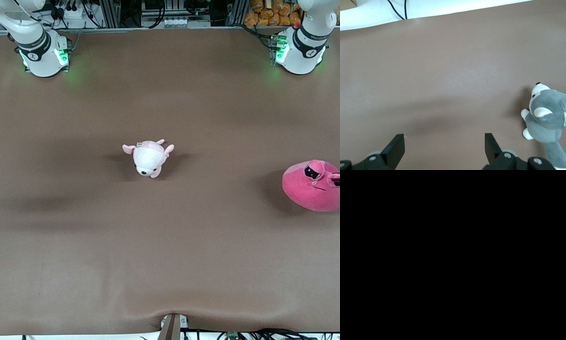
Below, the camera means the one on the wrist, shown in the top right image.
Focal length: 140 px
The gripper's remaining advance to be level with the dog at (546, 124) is 8 in.
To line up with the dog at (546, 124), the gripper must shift right.
